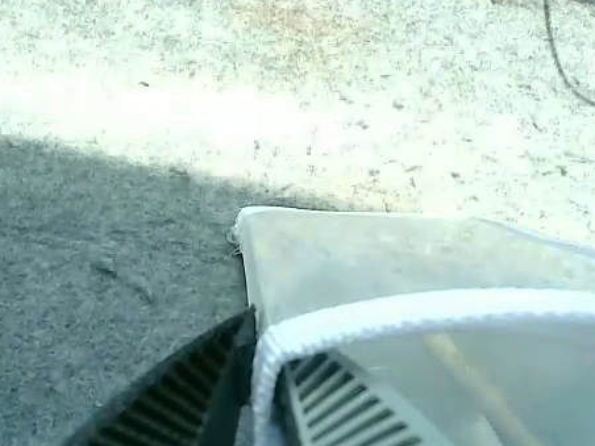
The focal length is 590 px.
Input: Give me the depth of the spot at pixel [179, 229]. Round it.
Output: 0.31 meters
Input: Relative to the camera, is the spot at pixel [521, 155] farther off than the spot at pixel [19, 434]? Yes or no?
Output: Yes
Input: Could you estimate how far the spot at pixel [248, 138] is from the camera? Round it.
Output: 0.33 meters
